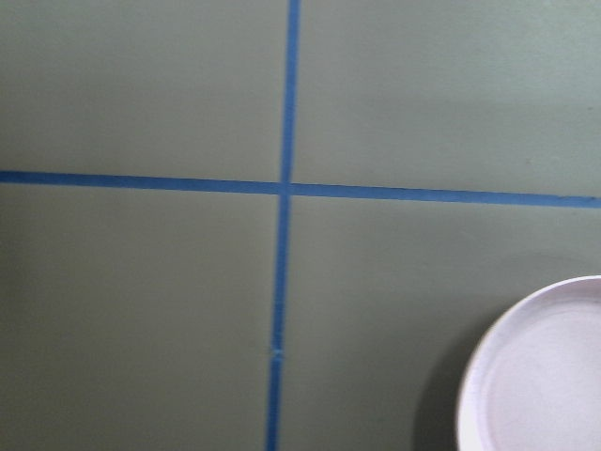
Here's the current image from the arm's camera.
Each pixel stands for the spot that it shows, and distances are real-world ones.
For the log: distance between the spot at pixel (389, 354) and the spot at pixel (22, 328)? 29.5 cm
For the log: distance between the spot at pixel (41, 333) and the spot at pixel (589, 68)? 50.9 cm
For the log: distance between the spot at pixel (224, 179) and the spot at pixel (503, 175)? 23.5 cm
From the viewpoint of this shot, is the spot at pixel (589, 68) under 20 cm away? no
Need depth of the spot at pixel (214, 232) from the camera. 35.5 cm
I'd like the distance from the camera to the spot at pixel (41, 333). 34.4 cm
The spot at pixel (389, 354) is how far from the camera? 36.1 cm
What's the distance from my viewpoint to the spot at pixel (503, 175)? 37.1 cm
